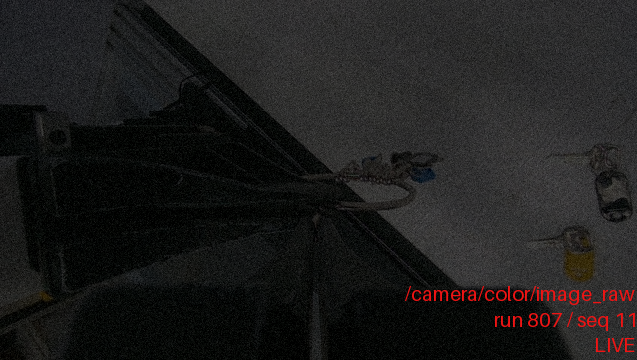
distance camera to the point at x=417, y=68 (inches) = 14
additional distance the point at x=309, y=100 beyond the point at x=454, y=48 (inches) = 4
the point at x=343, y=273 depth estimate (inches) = 3
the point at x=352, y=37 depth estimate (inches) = 15
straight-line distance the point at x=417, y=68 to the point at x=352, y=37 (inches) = 3
